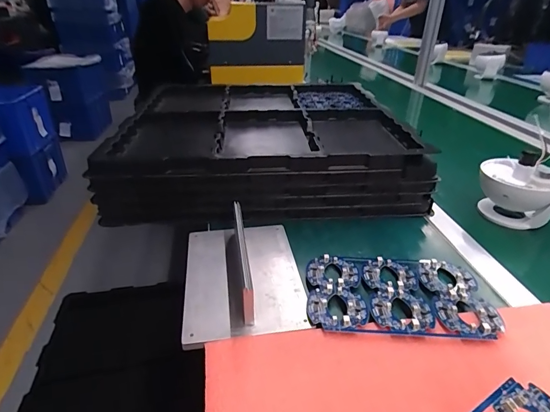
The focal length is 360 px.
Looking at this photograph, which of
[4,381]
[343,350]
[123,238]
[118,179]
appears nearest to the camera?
[343,350]

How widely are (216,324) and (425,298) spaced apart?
0.792ft

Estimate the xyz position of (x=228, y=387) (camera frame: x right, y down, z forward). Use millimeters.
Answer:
(-41, 161, 323)

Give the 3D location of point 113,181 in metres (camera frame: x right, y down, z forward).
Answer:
(-0.238, -0.036, 0.535)

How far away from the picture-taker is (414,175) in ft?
1.841

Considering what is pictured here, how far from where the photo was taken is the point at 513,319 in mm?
388

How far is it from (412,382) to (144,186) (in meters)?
0.420

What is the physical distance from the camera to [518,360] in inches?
13.64

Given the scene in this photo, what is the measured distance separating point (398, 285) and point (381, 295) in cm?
2.9

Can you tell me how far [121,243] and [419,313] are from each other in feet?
5.405

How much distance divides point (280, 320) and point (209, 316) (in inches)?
3.07

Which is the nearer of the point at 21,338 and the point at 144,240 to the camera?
the point at 21,338

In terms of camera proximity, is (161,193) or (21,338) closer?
(161,193)

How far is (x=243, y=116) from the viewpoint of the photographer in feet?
2.463

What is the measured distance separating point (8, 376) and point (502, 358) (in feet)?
4.689

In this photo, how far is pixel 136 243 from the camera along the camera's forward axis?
178.2 cm

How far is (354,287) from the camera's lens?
0.441m

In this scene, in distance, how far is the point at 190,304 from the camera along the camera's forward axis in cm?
41.4

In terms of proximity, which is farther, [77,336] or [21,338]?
[21,338]

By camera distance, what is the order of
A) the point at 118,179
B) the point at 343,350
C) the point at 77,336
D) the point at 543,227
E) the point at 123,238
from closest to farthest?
1. the point at 343,350
2. the point at 118,179
3. the point at 543,227
4. the point at 77,336
5. the point at 123,238

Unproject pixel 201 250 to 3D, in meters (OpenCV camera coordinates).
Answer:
(-0.101, 0.061, 0.500)

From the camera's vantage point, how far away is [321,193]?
0.566 metres

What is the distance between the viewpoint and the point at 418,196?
22.91 inches
